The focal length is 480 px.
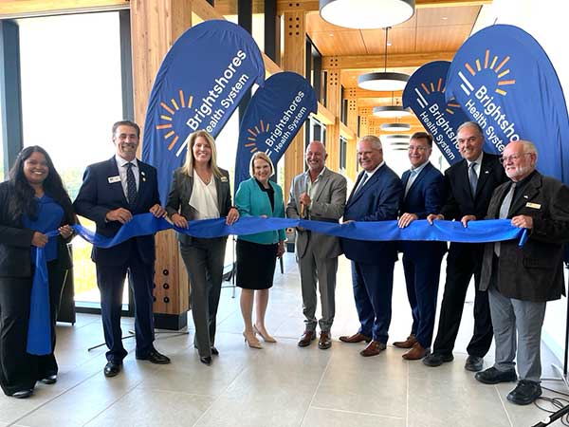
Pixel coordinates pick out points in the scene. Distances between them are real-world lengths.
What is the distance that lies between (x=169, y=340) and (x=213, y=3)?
406 centimetres

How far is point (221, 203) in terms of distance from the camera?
3.58 meters

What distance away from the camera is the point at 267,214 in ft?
12.2

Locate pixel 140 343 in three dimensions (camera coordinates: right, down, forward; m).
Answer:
(-1.07, 0.97, 3.55)

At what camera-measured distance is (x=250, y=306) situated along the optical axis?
3828 millimetres

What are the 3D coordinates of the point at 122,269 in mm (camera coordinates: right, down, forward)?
(-1144, 393, 3383)

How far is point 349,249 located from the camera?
3703 millimetres

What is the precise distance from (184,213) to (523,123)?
247cm

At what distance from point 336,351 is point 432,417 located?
113 centimetres

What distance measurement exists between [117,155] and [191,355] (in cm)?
159

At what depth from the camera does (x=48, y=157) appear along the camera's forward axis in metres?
3.02

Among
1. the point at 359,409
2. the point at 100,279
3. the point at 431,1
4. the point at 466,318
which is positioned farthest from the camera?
the point at 431,1

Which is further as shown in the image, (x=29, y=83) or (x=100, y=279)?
(x=29, y=83)

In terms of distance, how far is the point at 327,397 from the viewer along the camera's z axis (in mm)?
2967

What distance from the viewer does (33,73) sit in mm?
4910

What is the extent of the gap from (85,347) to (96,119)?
7.30 feet

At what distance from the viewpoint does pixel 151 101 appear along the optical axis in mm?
3816

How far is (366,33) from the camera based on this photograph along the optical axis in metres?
9.92

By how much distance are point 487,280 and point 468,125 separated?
1037 mm

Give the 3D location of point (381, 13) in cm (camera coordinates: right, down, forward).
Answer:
(101, -207, 495)

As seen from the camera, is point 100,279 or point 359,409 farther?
point 100,279

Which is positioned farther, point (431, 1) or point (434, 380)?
point (431, 1)

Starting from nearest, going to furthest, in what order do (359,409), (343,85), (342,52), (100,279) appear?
(359,409)
(100,279)
(342,52)
(343,85)
